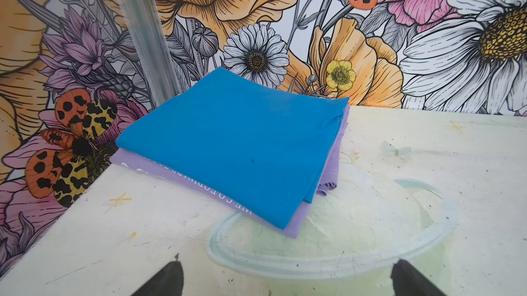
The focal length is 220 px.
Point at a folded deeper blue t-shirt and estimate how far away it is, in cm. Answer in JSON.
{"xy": [235, 140], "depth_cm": 25.9}
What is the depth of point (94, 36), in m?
0.306
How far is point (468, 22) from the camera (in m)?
0.359
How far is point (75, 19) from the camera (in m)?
0.280
